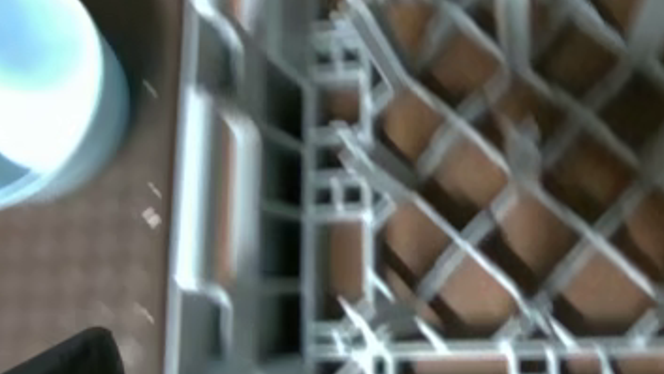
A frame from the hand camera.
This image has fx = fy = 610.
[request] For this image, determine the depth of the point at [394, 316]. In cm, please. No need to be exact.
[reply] Roughly 26 centimetres.
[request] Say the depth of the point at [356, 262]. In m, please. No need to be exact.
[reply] Roughly 0.28 metres.
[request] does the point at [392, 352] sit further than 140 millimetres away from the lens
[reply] Yes.
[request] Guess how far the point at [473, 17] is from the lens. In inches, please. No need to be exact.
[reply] Roughly 11 inches.
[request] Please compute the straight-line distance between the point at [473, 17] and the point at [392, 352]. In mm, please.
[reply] Roughly 157 millimetres.
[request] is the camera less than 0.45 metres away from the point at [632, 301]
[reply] Yes.
